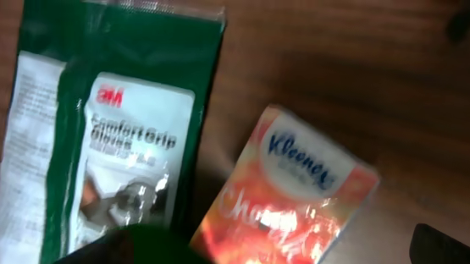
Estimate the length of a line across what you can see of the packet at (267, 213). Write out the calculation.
True size ~ 5.0 cm
Edge pixels: (225, 184), (325, 253)
Size in the image = sqrt((325 - 225)**2 + (253 - 184)**2) = 121 px
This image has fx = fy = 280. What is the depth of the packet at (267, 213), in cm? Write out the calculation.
Distance = focal length * true size / size in the image = 280 * 5.0 / 121 = 11.6 cm
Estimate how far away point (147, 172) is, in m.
0.149
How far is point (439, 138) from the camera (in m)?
0.119
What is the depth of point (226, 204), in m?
0.118
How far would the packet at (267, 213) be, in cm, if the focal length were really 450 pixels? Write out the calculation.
Distance = focal length * true size / size in the image = 450 * 5.0 / 121 = 18.6 cm
